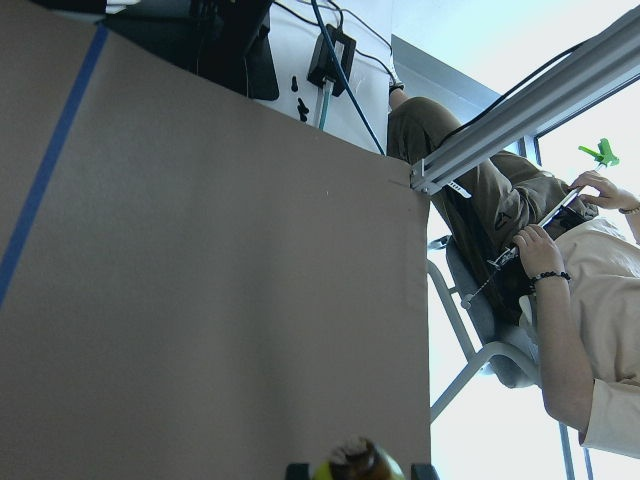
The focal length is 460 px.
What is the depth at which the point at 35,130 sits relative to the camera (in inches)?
15.96

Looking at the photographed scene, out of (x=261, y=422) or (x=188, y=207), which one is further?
(x=188, y=207)

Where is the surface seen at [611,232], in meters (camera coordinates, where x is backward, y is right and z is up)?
(-1.061, 0.672, 0.014)

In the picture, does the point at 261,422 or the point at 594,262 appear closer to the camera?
the point at 261,422

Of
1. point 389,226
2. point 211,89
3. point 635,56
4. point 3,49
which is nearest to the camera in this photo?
point 635,56

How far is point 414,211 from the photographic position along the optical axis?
1.908ft

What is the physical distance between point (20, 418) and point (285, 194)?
30.4cm

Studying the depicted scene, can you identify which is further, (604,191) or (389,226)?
(604,191)

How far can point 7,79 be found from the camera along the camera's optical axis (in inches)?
16.18

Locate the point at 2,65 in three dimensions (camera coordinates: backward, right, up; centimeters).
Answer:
(-41.4, -28.7, 15.6)

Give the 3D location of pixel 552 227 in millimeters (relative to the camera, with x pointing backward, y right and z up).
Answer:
(-1063, 535, 25)

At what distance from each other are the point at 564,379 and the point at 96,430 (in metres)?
0.798

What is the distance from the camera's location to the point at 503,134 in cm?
46.3

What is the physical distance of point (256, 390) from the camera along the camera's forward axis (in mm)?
407

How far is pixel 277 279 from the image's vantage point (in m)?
0.458

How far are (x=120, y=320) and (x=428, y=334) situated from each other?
0.320 metres

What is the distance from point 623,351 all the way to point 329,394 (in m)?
0.758

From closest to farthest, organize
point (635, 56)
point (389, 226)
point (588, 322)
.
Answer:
point (635, 56) < point (389, 226) < point (588, 322)

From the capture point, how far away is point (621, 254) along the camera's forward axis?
1.015 m

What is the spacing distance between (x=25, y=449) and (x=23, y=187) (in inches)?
8.05

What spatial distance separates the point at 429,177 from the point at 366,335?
211 mm

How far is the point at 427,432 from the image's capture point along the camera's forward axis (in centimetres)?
46.8

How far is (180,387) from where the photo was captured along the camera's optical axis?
1.244 feet
